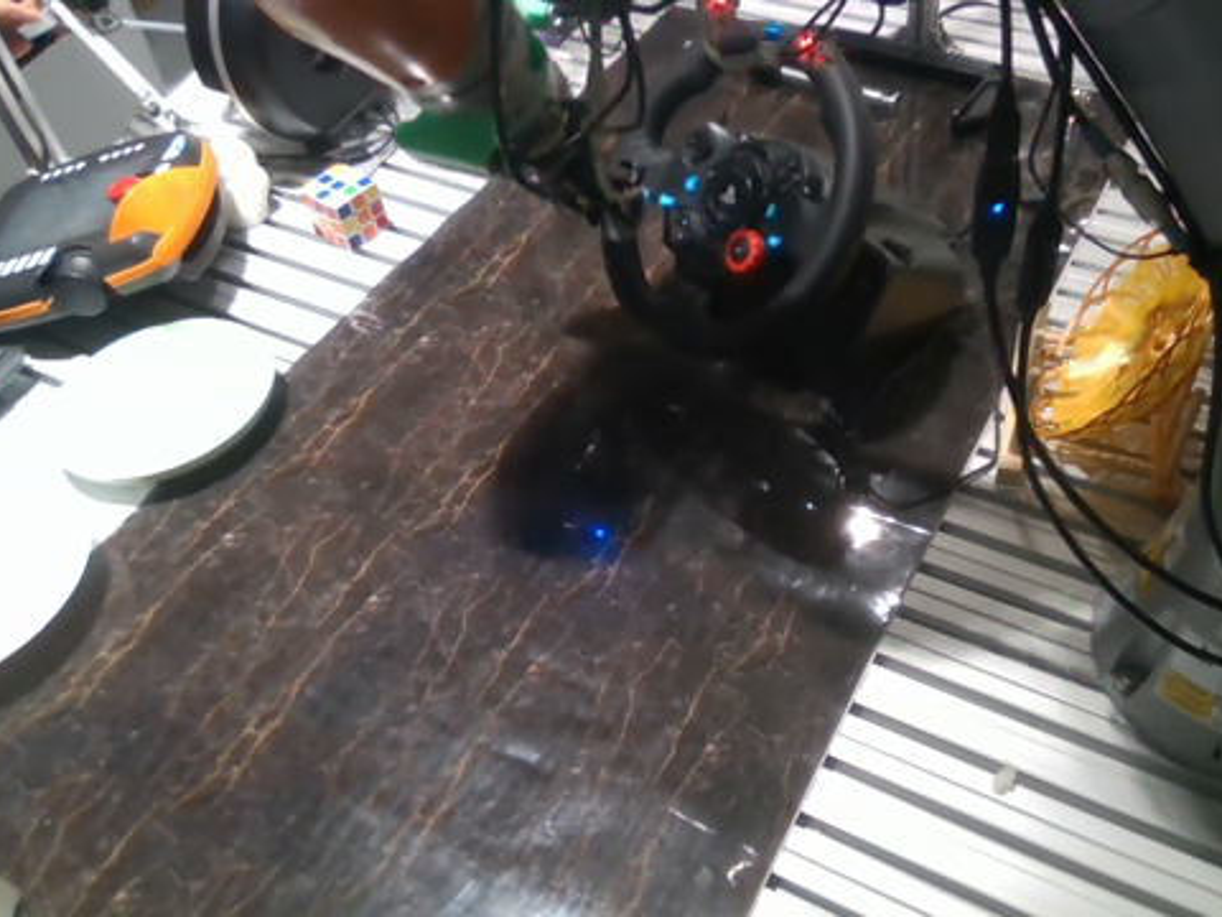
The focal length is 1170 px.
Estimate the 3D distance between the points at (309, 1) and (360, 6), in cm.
2.7
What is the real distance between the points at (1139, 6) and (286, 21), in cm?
46.2
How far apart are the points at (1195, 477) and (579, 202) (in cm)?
55.4
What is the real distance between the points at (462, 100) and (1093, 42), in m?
0.422
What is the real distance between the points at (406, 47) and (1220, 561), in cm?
55.8
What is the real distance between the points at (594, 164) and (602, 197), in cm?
5.7
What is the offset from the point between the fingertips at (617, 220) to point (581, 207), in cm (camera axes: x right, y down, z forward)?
-2.8, -0.6, -2.4
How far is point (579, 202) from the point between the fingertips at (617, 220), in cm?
4.2
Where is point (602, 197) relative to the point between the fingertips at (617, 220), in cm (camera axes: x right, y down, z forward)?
-0.5, -0.4, -7.1
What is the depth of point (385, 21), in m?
0.653
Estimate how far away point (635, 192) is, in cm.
91.1
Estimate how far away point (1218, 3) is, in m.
0.453
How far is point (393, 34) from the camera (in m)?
0.664
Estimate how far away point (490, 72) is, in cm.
74.4
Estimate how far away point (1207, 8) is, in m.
0.455
